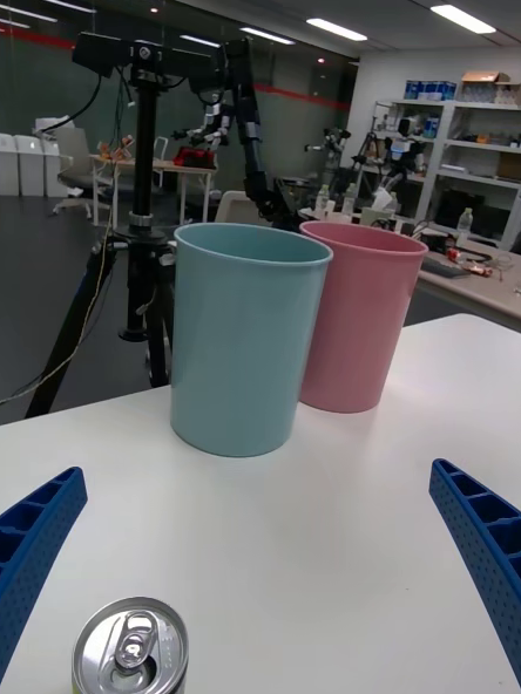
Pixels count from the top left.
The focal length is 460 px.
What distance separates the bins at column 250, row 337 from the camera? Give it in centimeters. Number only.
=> 43.7
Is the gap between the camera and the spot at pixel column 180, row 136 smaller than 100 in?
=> no
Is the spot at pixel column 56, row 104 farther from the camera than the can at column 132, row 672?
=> yes
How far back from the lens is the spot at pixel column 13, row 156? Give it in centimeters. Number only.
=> 551.9
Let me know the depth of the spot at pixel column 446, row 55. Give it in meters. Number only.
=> 6.789
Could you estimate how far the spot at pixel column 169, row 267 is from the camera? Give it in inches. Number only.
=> 33.7
